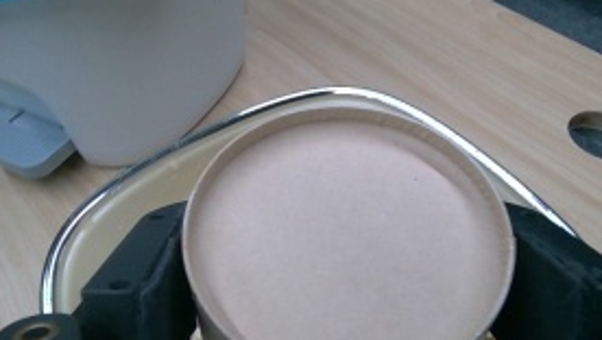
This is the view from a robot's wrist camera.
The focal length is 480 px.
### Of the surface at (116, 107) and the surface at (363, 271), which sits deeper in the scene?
the surface at (116, 107)

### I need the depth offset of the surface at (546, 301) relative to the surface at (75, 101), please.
-0.199 m

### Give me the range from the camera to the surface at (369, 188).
0.087 m

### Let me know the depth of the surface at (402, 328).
0.071 m

